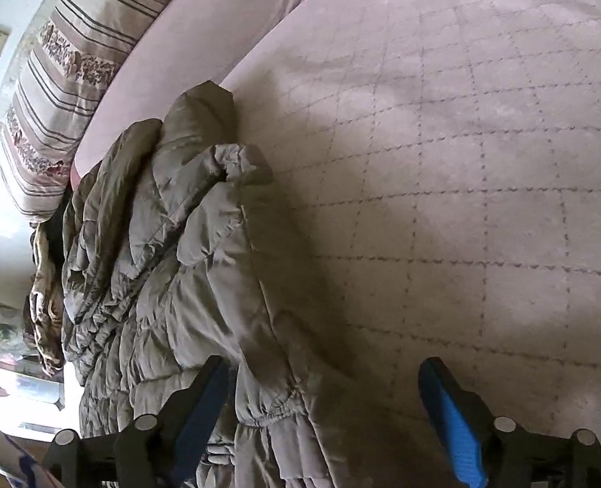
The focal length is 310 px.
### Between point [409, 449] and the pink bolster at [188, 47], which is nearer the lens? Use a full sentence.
Between point [409, 449] and the pink bolster at [188, 47], the nearer to the camera turns out to be point [409, 449].

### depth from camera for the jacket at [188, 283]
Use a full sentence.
The jacket at [188, 283] has a depth from the camera of 18.7 cm.

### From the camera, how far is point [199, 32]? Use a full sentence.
The distance from the camera to point [199, 32] comes out to 47.9 cm.

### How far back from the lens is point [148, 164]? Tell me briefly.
Point [148, 164] is at a depth of 29.1 cm.

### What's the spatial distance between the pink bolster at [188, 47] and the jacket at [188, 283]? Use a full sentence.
The distance from the pink bolster at [188, 47] to the jacket at [188, 283] is 54.0 cm.

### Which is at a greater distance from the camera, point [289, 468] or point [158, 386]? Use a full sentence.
As for point [289, 468] and point [158, 386], the farther away is point [158, 386].

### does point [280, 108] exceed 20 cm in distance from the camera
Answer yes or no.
yes

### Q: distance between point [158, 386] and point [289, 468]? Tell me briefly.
The Euclidean distance from point [158, 386] to point [289, 468] measures 12.7 cm.

